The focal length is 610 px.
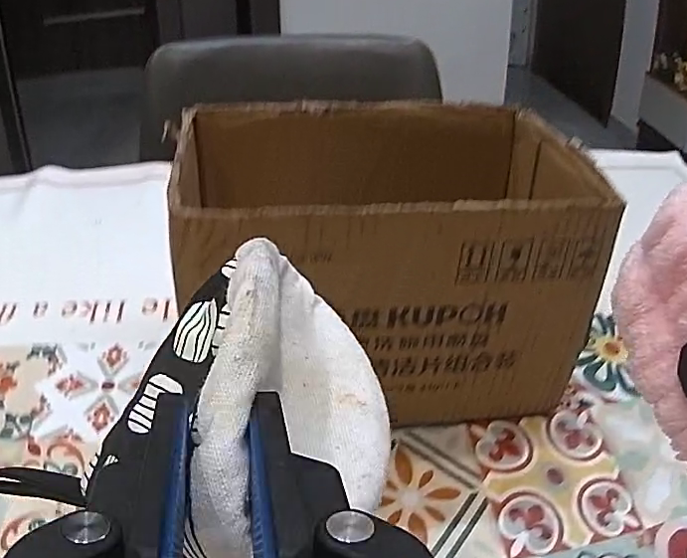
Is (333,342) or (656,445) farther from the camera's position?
(656,445)

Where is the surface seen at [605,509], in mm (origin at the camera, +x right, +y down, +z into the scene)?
(159, 132, 317)

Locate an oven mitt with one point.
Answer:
[303, 366]

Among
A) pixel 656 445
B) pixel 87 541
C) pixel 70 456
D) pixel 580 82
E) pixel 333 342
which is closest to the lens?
pixel 87 541

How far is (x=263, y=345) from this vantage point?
5.09 inches

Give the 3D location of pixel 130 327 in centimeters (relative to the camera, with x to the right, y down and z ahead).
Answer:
(-15.4, 3.7, 42.6)

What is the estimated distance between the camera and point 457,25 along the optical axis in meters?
1.410

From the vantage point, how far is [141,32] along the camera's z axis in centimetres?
301.1

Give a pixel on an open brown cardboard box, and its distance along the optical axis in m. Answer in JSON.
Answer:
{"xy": [383, 277], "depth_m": 0.291}

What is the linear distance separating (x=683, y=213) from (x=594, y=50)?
10.325ft

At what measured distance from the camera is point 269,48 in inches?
27.47

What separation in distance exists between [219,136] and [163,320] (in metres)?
0.144

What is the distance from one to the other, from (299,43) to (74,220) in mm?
352

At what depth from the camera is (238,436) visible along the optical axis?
11.3 cm

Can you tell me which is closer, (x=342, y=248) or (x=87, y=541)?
(x=87, y=541)

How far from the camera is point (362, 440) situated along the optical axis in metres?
0.149

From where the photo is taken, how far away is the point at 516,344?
33.0 cm

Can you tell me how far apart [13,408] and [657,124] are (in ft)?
8.658

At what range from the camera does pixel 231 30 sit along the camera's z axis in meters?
1.469
